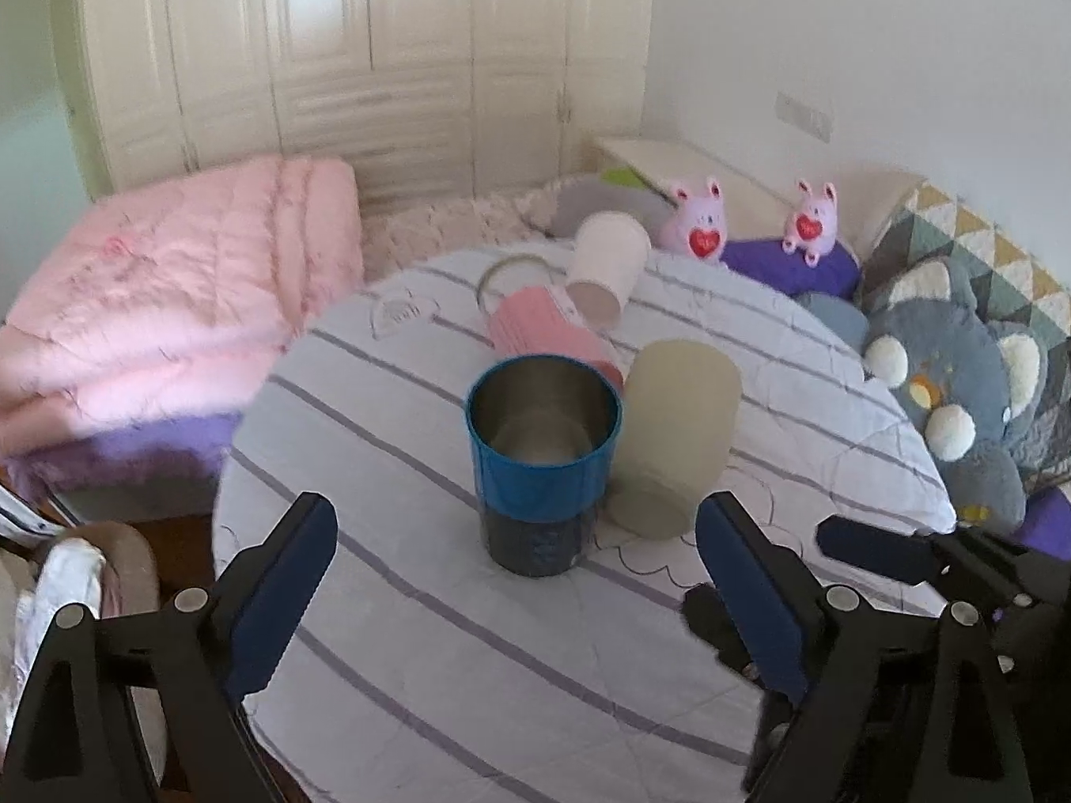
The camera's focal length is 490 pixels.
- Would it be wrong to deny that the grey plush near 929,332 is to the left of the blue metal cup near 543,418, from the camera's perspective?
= no
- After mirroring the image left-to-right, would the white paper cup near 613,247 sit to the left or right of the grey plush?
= right
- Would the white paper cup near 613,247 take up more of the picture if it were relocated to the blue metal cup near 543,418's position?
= yes
